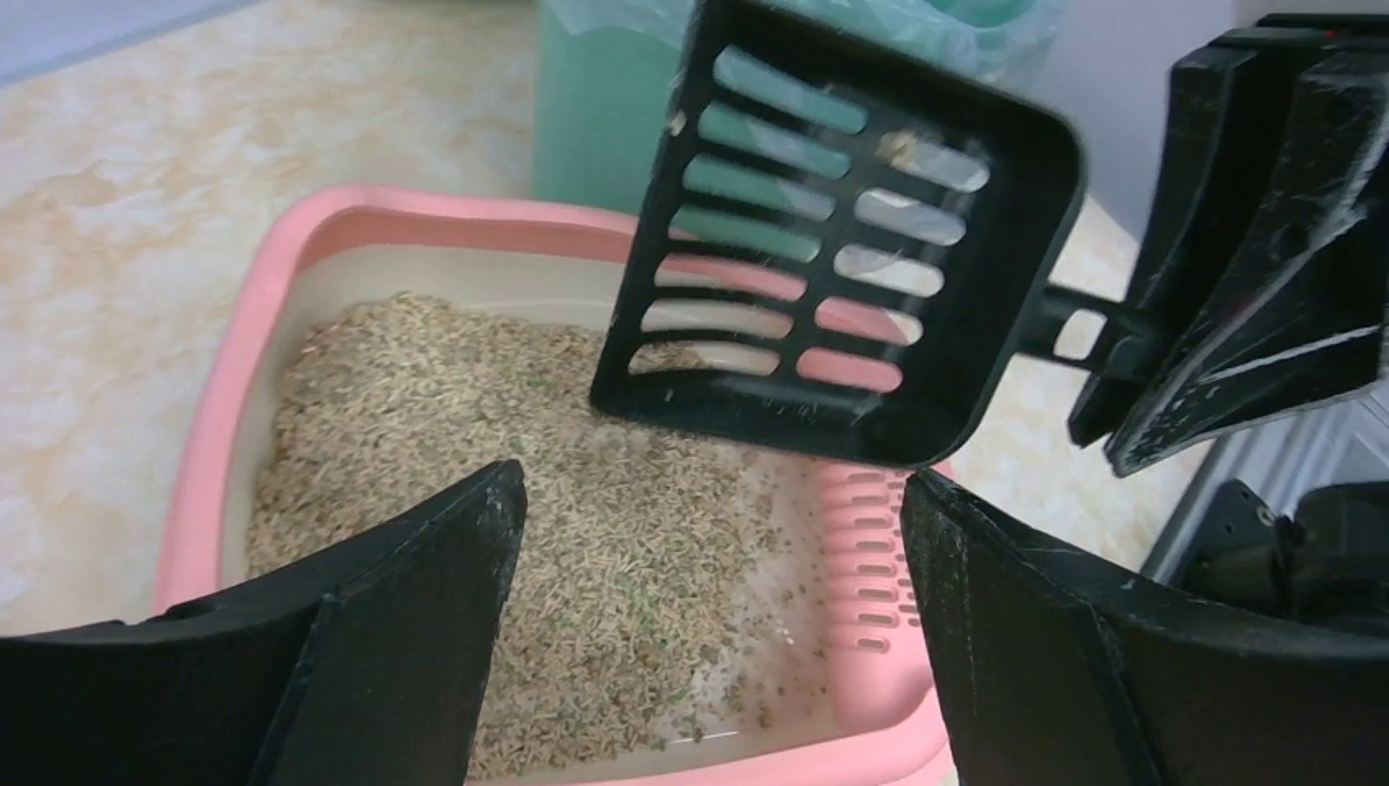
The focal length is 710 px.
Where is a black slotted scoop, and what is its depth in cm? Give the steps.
Location: (913, 176)
Edge pixels: (848, 459), (953, 75)
Span in the image = sqrt((953 - 848)^2 + (459 - 75)^2) = 398 px
Actual span: about 10.0 cm
Distance = focal length * actual span / span in the image = 710 * 10.0 / 398 = 17.8 cm
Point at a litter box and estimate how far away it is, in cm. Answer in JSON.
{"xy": [533, 271], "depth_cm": 38.7}
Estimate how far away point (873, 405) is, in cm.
20.6
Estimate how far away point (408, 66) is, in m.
0.488
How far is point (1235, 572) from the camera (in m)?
0.480
